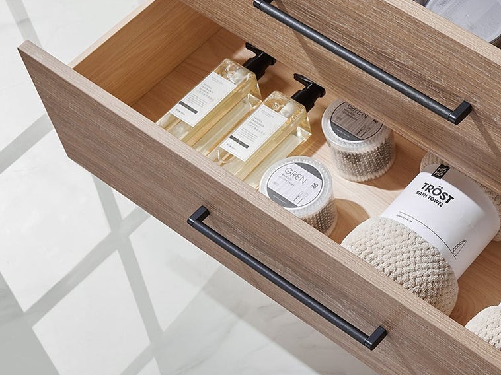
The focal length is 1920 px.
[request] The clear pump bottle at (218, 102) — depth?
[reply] 2.49 m
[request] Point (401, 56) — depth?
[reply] 2.17 m
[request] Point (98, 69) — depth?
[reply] 2.49 m
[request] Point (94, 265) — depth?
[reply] 2.88 m
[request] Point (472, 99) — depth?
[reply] 2.13 m
